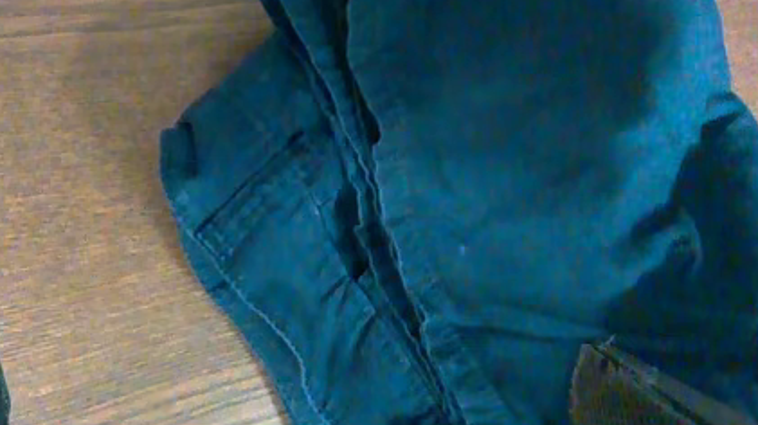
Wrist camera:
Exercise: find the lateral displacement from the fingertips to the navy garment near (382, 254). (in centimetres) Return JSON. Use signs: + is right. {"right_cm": 3.5}
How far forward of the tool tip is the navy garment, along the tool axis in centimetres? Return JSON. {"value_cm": 12.2}
